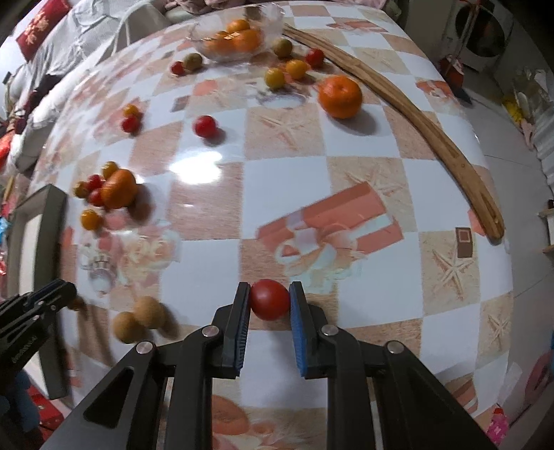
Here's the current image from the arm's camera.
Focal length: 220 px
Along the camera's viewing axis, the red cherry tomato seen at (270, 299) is 10 cm out.
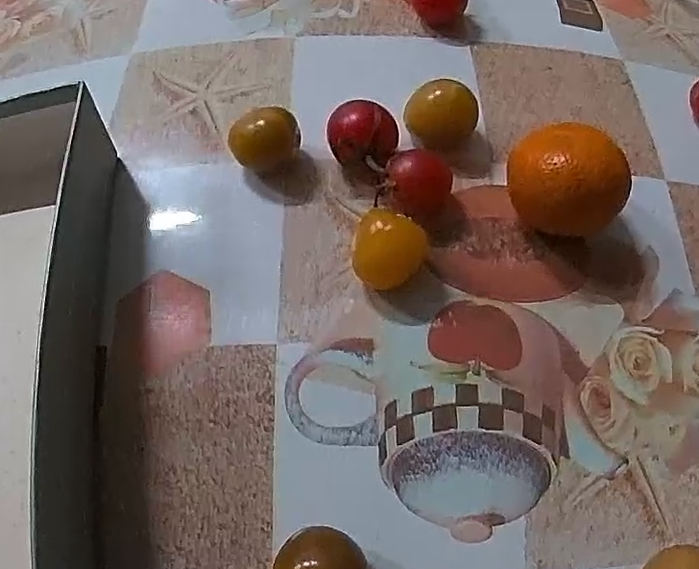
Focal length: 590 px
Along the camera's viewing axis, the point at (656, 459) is 15 cm out.
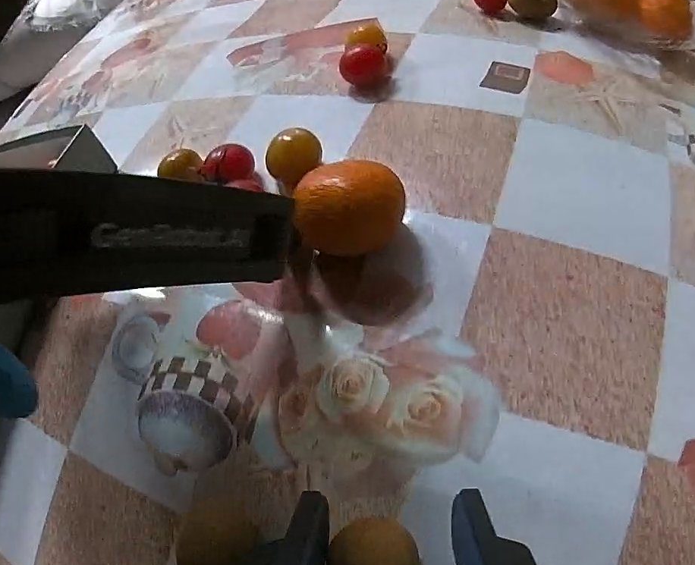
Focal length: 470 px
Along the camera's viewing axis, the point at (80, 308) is 19 cm out.
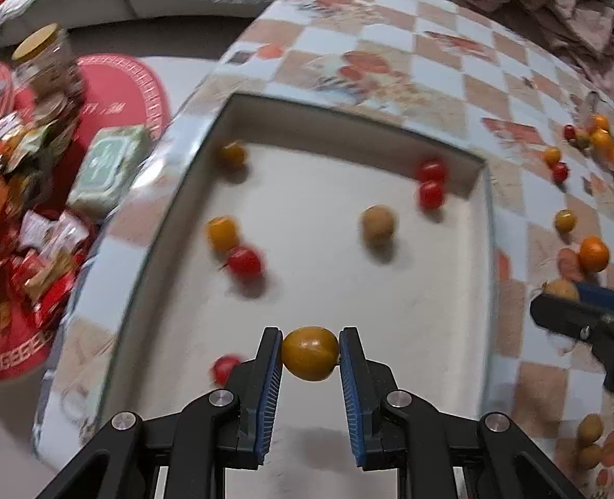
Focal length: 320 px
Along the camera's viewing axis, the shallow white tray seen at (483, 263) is 20 cm out.
